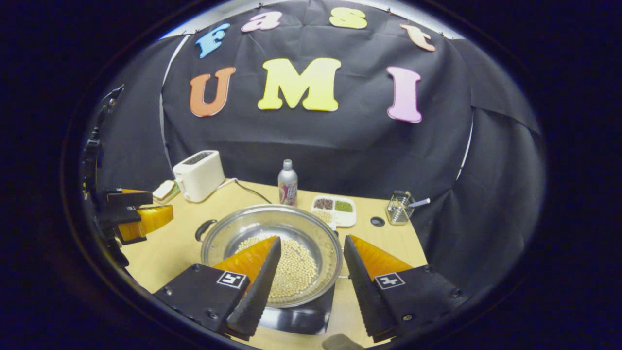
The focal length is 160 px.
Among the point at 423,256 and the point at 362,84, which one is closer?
the point at 423,256

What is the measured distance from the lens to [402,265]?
0.081 m

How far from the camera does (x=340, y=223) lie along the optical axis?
0.494m

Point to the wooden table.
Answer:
[165,248]

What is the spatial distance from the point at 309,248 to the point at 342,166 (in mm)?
467

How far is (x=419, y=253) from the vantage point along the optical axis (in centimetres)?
35.3

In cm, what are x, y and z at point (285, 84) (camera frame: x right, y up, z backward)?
(-11.1, 45.2, -55.0)

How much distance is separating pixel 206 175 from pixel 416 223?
45.67 inches

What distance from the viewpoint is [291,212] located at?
350 mm

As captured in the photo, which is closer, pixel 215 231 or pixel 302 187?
pixel 215 231

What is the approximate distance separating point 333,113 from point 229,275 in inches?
25.51

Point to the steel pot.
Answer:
[297, 264]

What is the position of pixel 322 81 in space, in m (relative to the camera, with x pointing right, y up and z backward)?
(0.044, 0.448, -0.532)

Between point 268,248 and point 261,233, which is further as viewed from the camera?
point 261,233

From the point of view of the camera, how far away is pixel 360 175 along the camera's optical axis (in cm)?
70.0

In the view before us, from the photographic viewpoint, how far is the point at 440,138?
52.6 cm

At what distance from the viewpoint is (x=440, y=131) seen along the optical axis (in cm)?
51.4

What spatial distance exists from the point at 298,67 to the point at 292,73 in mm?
41

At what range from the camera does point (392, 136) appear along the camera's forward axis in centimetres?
58.8

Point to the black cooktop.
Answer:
[301,318]
